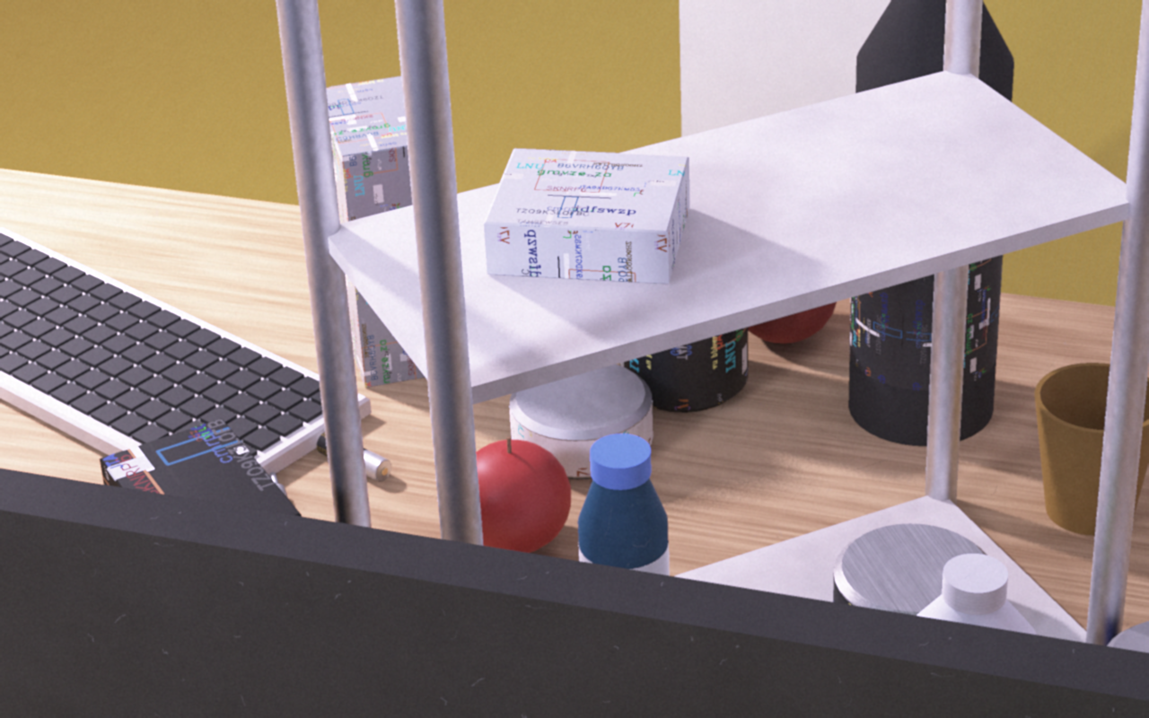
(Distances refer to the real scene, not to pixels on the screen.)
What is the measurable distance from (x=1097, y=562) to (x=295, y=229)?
2.249 feet

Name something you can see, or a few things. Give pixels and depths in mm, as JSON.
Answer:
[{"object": "can", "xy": [583, 415], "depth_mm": 1466}]

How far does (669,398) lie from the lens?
1.516 meters

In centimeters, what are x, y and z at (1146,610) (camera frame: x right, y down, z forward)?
(30.9, 13.6, 134.7)

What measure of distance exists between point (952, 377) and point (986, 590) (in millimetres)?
250

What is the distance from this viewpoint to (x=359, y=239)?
45.69 inches

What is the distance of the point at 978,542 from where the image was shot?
4.558 feet

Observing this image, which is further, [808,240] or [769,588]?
[769,588]

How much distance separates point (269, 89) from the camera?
4.070 meters

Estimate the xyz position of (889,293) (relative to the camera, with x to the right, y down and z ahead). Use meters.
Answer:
(0.182, -0.038, 1.439)

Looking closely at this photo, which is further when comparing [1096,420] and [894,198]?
[1096,420]

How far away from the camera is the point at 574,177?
1145 mm

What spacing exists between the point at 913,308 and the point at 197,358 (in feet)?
1.488

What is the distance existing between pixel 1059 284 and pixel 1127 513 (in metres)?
2.242

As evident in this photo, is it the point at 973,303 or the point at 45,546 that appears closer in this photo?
the point at 45,546

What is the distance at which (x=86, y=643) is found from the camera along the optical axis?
30.45 inches

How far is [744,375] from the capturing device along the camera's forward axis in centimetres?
153.5

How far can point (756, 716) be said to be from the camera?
2.311 feet
